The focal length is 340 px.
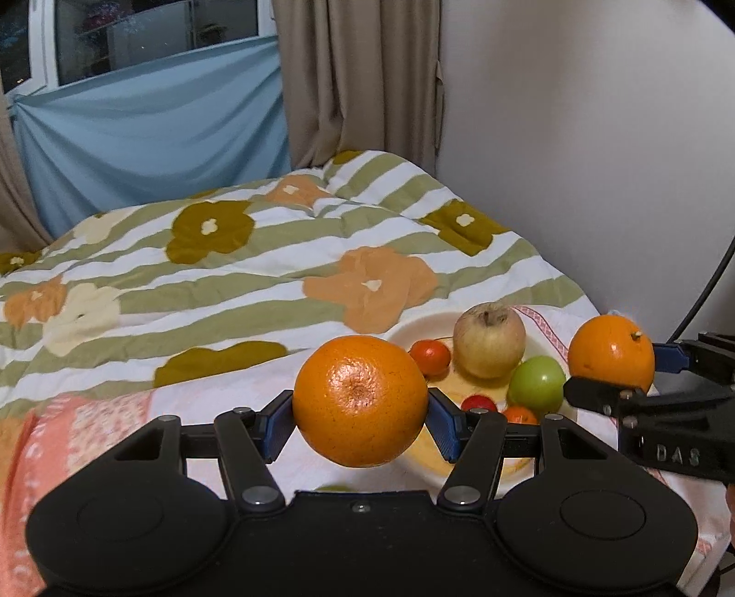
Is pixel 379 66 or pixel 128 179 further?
pixel 128 179

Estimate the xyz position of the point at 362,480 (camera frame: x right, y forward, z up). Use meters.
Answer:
(0.001, 0.253, -0.129)

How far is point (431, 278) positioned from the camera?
0.720m

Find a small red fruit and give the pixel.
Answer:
(479, 404)

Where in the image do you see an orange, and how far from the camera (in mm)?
(361, 400), 125 mm

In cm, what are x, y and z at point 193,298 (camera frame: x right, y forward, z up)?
(-36.0, 67.2, 4.6)

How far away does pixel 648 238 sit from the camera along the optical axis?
1.999 ft

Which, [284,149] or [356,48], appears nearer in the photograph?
[356,48]

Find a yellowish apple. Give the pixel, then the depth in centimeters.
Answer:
(489, 340), 28.2 centimeters

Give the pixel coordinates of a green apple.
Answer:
[538, 385]

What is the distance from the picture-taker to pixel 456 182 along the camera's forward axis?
4.245ft

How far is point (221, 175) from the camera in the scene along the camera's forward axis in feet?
4.065

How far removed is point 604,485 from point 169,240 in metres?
0.978

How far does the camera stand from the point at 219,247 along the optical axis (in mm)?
775

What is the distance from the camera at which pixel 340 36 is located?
0.817 meters

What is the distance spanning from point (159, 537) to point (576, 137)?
1065 millimetres

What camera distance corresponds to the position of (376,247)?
79.3cm

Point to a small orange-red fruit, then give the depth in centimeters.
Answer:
[430, 357], 30.7 centimeters

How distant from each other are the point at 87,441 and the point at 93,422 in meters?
0.024

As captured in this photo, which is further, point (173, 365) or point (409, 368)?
point (173, 365)

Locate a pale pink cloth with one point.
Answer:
(221, 404)

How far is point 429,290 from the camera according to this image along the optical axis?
0.704 meters

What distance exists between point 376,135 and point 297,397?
1259 millimetres
